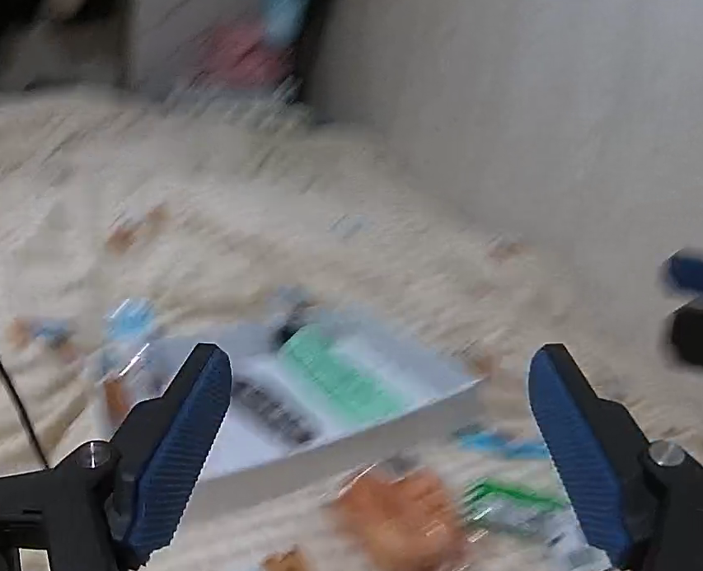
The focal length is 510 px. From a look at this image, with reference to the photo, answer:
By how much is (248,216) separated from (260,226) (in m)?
0.025

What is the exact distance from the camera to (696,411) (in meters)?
0.597

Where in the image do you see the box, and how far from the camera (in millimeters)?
[376,430], 331 millimeters

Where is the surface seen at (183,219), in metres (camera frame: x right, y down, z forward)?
(-0.205, -0.076, 0.589)

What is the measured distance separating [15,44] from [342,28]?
180.5 centimetres

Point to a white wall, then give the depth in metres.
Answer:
(680, 31), 0.551 metres

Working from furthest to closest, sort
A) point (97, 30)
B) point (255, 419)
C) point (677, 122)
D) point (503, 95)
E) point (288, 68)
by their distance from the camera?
point (97, 30) > point (288, 68) > point (503, 95) > point (677, 122) > point (255, 419)

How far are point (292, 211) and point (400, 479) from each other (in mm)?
423

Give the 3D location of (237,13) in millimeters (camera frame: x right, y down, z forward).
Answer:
(-513, -1165, 1935)

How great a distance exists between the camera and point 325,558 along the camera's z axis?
25.2cm

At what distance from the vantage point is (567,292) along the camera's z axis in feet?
2.465

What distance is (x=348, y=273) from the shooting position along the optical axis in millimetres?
576

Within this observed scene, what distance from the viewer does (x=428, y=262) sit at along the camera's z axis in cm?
63.1

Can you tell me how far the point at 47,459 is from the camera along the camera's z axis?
1.154 ft

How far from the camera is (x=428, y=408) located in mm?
353

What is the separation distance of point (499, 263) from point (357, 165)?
50.9 centimetres

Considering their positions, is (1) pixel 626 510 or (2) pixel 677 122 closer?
(1) pixel 626 510

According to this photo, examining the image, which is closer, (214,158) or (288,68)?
(214,158)

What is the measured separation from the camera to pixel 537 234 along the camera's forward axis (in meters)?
0.882
